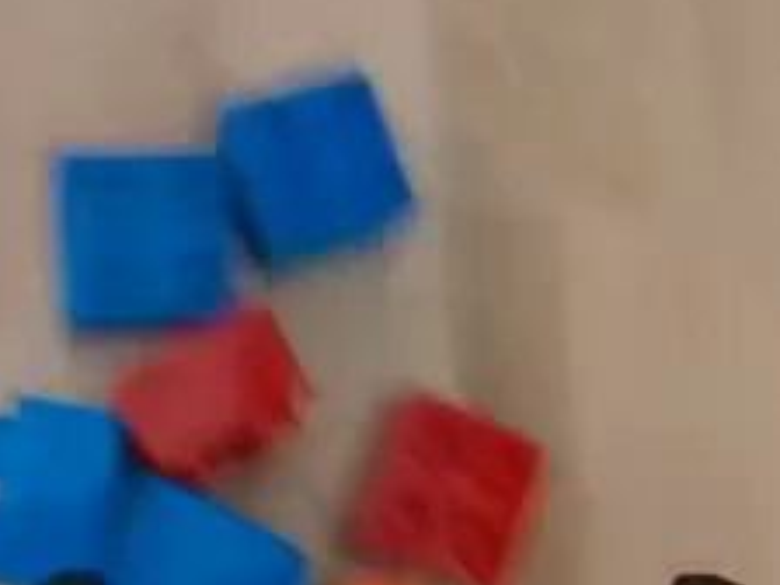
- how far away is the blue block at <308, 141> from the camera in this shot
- ~9.1 inches
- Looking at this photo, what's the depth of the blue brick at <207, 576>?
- ~8.2 inches
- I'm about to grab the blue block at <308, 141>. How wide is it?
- ~1.4 inches
